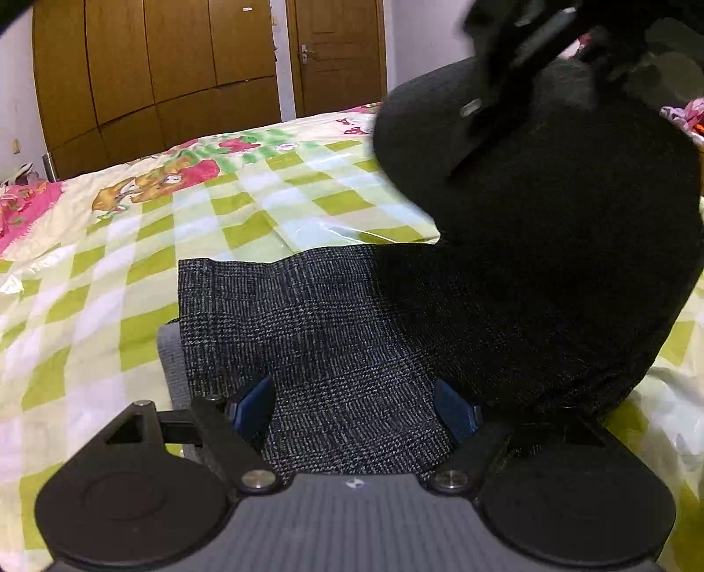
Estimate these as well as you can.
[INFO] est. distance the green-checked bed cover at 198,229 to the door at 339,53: 2.85 m
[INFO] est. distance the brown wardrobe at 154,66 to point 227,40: 0.50 m
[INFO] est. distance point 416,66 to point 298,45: 1.03 m
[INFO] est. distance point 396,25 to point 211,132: 1.97 m
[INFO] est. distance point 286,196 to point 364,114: 0.69 m
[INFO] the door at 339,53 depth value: 2.25 m
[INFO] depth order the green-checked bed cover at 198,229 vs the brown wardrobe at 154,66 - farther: The brown wardrobe
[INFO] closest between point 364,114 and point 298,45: Point 364,114
